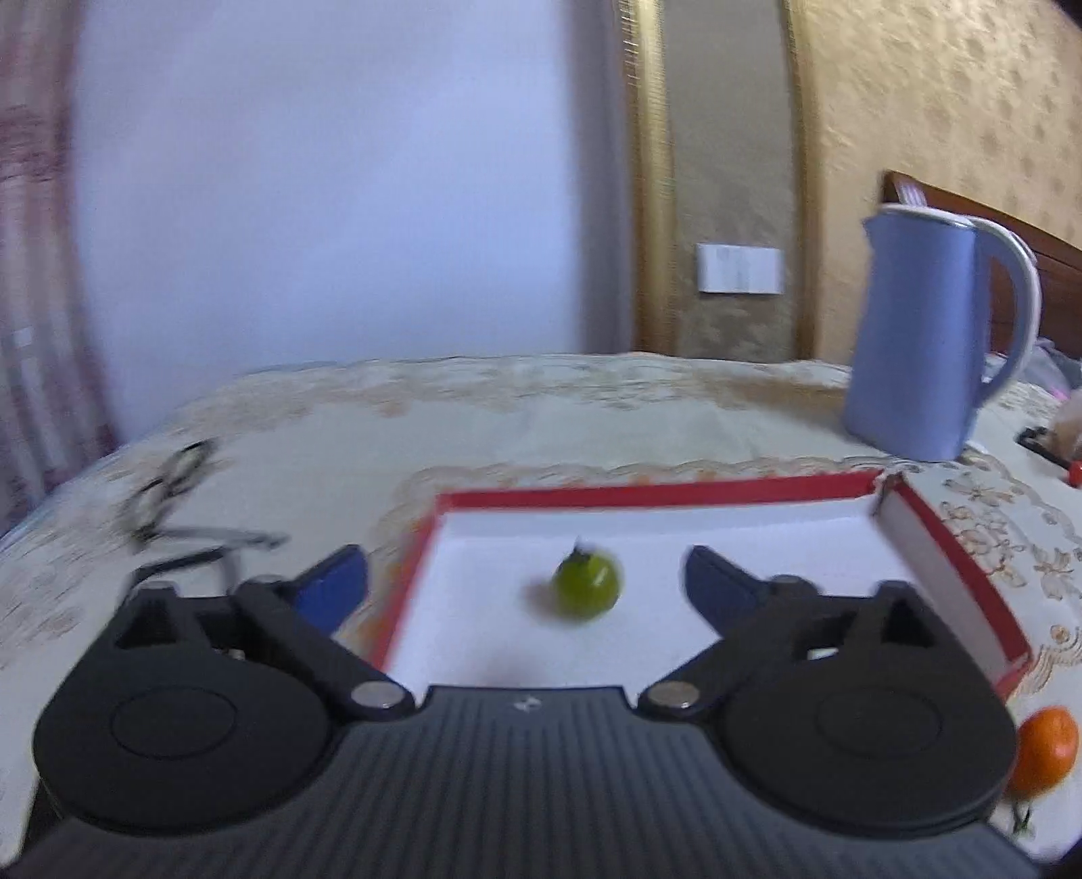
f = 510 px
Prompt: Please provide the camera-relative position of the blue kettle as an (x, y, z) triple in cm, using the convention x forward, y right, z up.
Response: 35.2, 35.4, 3.4

